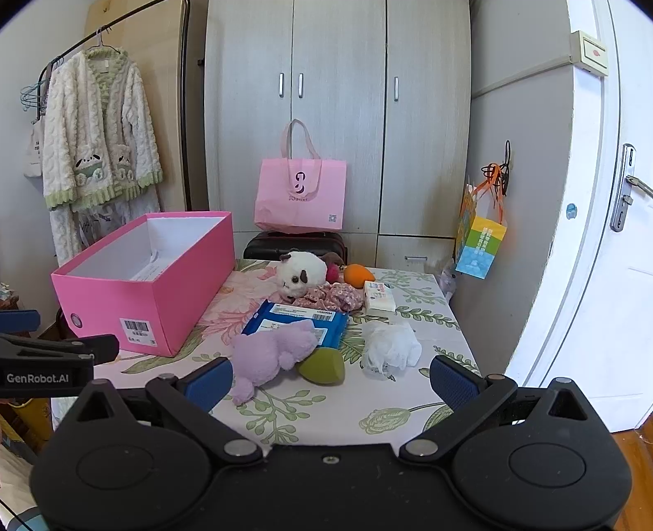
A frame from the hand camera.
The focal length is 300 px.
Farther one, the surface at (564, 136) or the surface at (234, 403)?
the surface at (564, 136)
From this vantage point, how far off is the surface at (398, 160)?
1.119m
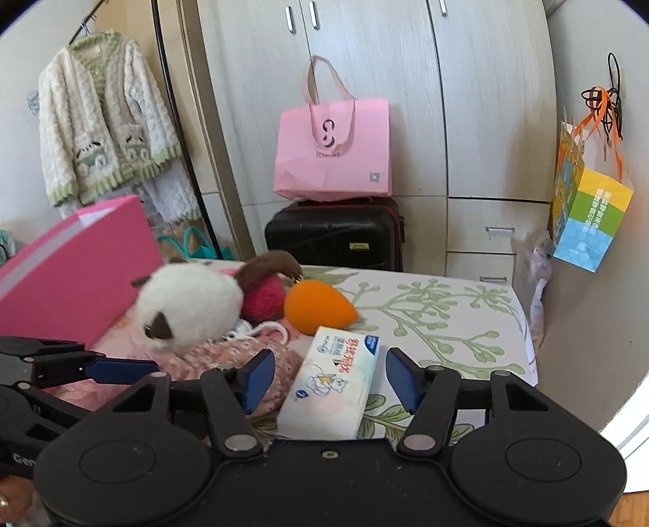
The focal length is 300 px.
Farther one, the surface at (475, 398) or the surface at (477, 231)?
the surface at (477, 231)
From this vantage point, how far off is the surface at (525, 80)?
0.538m
